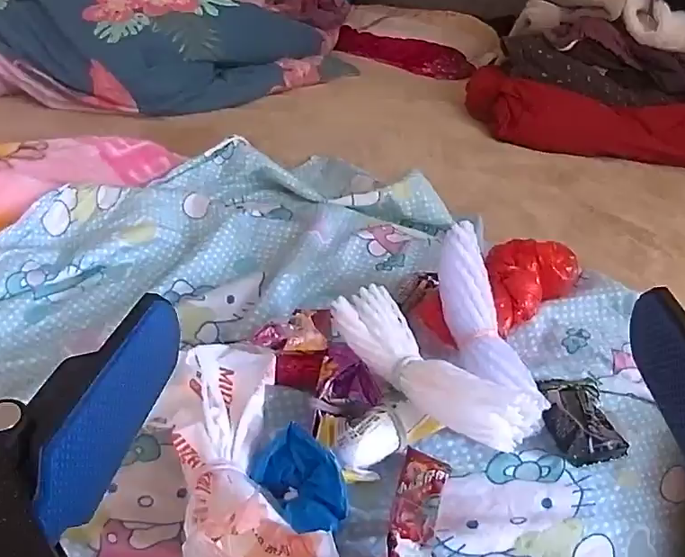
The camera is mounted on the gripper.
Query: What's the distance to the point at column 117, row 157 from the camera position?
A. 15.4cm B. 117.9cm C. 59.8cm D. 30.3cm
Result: C
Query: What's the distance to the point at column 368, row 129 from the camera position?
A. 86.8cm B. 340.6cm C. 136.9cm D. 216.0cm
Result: A
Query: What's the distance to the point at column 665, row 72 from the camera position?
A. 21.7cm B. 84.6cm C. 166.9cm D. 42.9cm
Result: B
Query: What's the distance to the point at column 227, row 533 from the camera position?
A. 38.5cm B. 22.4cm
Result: B
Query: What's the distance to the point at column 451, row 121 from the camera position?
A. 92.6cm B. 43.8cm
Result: A
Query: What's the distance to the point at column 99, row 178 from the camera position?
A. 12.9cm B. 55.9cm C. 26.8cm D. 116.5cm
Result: B
